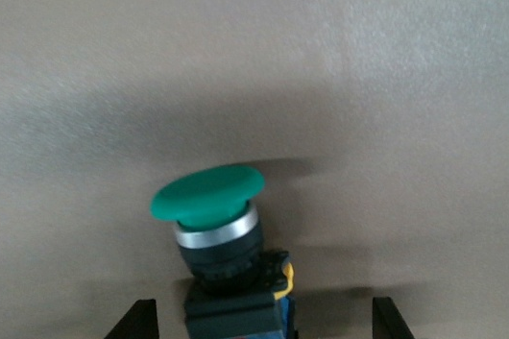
Relative to the camera, the round dark green cap seen at (208,198) sits at a depth of 123 millimetres.
Seen from the wrist camera, the round dark green cap seen at (208,198) sits off the gripper axis vertically, at 55 millimetres up.
The sideways correction needed to align the end effector with the round dark green cap seen at (208,198) is 16 millimetres to the left.
